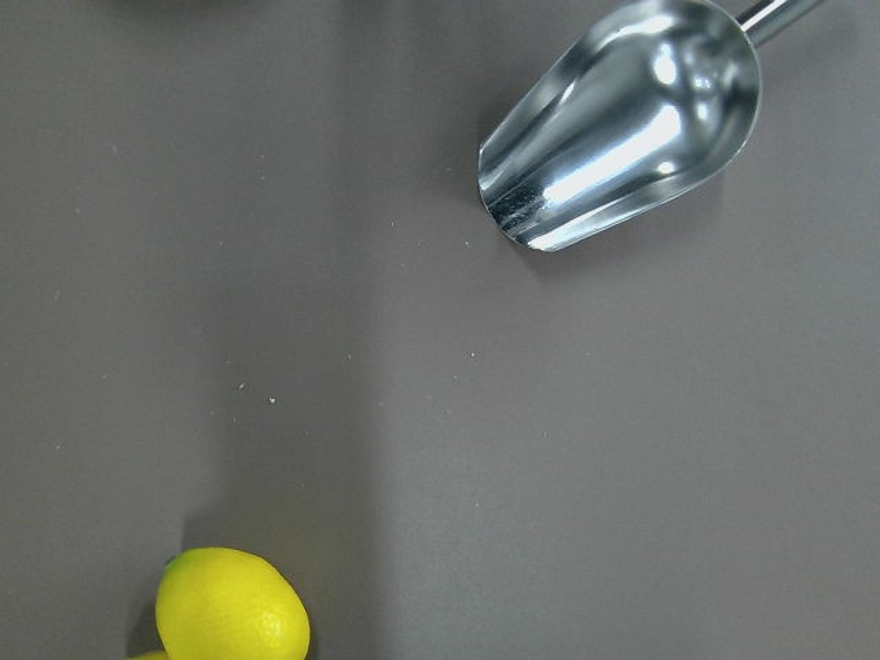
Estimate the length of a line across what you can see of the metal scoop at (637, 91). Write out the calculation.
Real size ~ 9.5 cm
Opposite edges: (584, 35), (715, 172)
Apparent size = sqrt((715 - 584)**2 + (172 - 35)**2) = 190 px
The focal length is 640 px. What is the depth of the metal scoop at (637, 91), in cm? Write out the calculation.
Depth = focal length * real size / apparent size = 640 * 9.5 / 190 = 32.0 cm
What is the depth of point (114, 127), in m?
0.361
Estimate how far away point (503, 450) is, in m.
0.363
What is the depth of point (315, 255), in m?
0.361
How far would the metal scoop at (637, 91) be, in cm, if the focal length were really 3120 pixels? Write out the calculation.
Depth = focal length * real size / apparent size = 3120 * 9.5 / 190 = 156.0 cm
